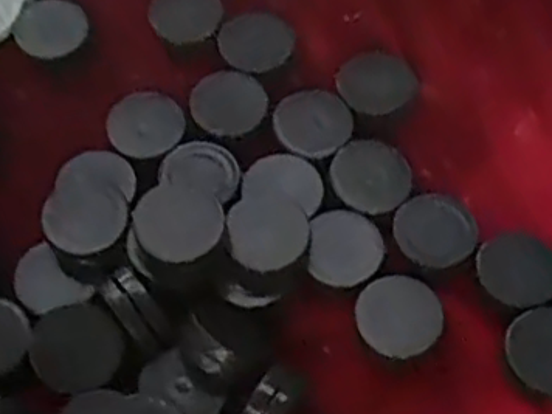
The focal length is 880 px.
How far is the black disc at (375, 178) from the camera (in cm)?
35.2
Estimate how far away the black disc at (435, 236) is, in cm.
34.5
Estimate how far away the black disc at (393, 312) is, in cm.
32.7
